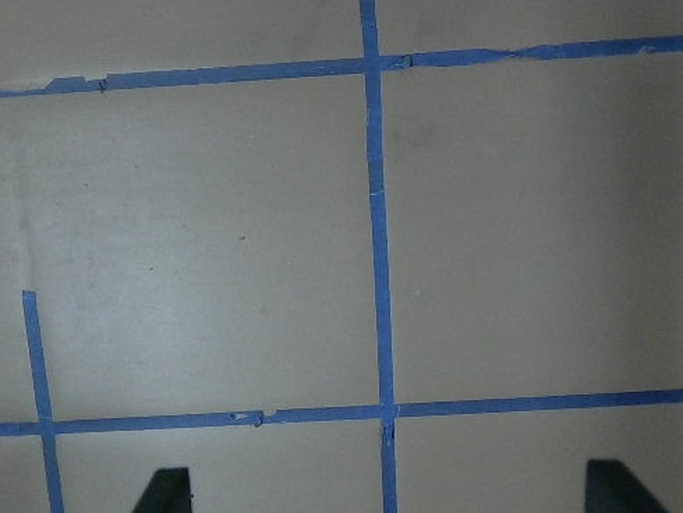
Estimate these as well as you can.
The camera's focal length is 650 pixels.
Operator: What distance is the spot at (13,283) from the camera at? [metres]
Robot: 0.452 m
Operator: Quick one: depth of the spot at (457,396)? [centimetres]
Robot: 46.4 cm
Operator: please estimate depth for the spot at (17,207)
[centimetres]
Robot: 44.3 cm
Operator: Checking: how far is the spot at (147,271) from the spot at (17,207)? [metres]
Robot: 0.098 m
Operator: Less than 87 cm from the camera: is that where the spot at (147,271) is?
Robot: Yes
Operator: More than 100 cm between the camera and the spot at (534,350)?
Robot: No
